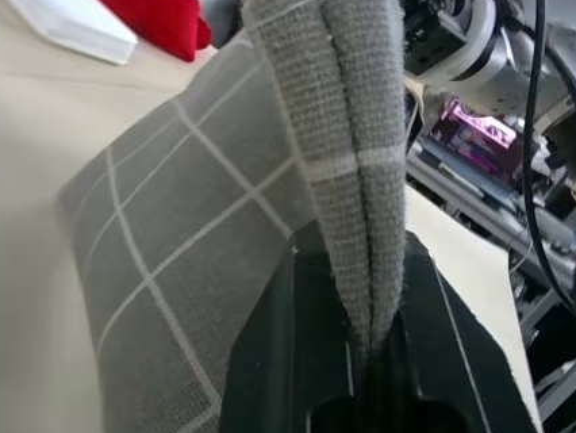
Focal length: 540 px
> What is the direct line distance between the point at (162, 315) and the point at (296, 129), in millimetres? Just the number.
82
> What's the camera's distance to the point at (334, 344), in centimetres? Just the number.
5.9
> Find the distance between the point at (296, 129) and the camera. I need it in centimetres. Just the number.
6.3
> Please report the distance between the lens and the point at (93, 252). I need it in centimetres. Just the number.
19.0
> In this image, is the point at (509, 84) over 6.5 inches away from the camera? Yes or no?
yes
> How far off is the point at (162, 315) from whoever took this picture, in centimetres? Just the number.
13.1
